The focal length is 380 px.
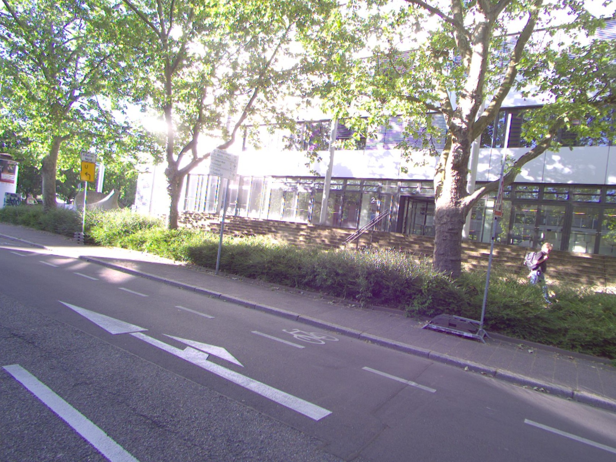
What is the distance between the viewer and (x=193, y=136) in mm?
16027

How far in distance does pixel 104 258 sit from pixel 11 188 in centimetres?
2158

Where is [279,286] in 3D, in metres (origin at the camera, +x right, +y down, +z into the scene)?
(-0.75, 1.45, 10.31)

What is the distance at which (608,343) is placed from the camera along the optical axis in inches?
248

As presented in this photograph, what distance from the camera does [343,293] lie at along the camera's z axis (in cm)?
922

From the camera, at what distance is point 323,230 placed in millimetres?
19744

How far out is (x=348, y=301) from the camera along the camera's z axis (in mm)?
8979

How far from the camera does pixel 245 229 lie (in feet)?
70.8

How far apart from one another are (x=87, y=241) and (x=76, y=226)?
1.60 metres

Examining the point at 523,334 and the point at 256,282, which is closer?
the point at 523,334

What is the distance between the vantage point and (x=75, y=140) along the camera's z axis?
880 inches

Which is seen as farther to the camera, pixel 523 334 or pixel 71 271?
pixel 71 271

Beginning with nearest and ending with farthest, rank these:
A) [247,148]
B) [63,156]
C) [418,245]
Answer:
1. [418,245]
2. [63,156]
3. [247,148]

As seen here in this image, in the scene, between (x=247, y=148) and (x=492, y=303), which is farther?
(x=247, y=148)

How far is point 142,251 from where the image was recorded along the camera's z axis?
46.5 feet

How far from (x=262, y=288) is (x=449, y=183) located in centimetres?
532

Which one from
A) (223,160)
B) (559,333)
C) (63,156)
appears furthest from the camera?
(63,156)

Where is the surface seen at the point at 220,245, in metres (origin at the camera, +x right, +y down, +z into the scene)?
(-2.57, 0.43, 11.43)

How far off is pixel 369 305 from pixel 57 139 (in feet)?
62.3

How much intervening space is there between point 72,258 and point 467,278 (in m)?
11.8

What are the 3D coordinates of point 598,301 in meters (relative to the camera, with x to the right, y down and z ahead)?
(6.02, 1.40, 7.49)

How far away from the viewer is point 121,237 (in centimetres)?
1489

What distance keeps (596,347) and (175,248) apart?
11.7 metres
